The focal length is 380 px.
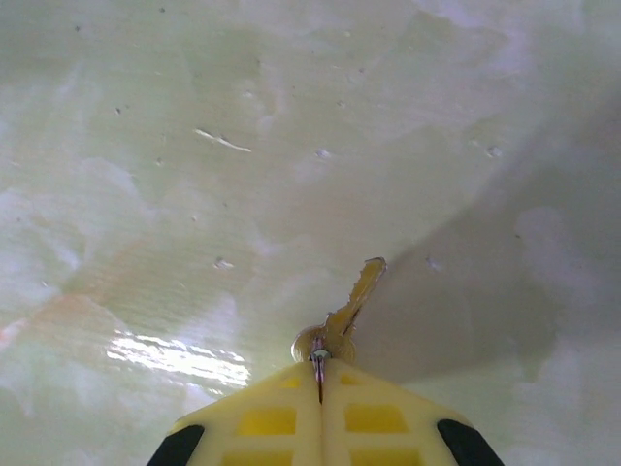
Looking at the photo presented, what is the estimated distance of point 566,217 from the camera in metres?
0.091

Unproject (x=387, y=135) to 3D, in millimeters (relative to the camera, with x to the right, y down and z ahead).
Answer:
(19, -25, 96)

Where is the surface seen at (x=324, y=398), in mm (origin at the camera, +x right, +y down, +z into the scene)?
(2, 32, 72)

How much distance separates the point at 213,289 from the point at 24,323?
5.7cm

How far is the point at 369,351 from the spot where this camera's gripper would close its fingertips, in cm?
1.4

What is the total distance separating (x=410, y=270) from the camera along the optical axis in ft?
0.310

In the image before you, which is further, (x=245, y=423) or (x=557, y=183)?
(x=557, y=183)

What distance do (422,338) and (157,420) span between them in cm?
7.3

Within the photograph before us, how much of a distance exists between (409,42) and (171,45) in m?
0.064

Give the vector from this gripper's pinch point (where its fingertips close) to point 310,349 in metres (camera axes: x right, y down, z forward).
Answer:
(-0.002, -0.007, 0.004)

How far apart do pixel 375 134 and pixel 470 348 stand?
58 millimetres

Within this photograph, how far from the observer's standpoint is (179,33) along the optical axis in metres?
0.103

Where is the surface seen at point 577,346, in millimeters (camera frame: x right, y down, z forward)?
(64, 27, 90)

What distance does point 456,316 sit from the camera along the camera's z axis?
0.093 metres

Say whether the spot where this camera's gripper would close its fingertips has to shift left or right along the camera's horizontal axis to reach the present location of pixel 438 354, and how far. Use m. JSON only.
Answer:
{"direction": "right", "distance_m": 0.029}

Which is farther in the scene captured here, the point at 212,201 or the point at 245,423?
the point at 212,201

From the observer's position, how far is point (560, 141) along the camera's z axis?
0.299 ft

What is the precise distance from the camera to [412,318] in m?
0.094

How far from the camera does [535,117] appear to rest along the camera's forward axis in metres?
0.092

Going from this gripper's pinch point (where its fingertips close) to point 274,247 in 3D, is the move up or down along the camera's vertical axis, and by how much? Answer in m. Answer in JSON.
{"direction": "up", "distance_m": 0.033}

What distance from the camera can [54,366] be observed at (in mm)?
105

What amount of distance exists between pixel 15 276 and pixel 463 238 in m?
0.123

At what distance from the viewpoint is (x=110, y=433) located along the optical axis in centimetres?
10.2
